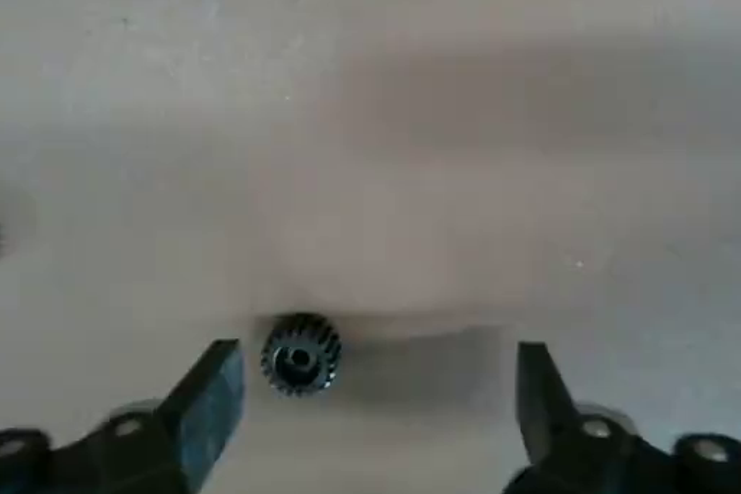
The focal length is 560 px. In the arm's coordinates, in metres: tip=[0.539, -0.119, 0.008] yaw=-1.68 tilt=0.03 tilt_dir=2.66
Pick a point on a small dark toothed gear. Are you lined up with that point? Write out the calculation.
Small dark toothed gear: at (302, 352)
Where the gripper would land: (385, 341)
Gap right in the picture ≈ -0.023 m
Gap up in the picture ≈ -0.002 m
Picture right, in the arm's axes = (cos(yaw), sin(yaw)) = (cos(-1.68), sin(-1.68)) = (-0.109, -0.994)
Picture up, in the arm's axes = (-sin(yaw), cos(yaw)) = (0.994, -0.109)
Move = gap right × picture right + gap up × picture up = -0.023 × (-0.109, -0.994) + (-0.002) × (0.994, -0.109) = (0.001, 0.023) m
New position = tip + move = (0.539, -0.119) + (0.001, 0.023) = (0.540, -0.096) m
Length of the move = √(0.001² + 0.023²) = 0.023 m
Lined up (within 0.02 m)? 0.023 ≥ 0.02, so no
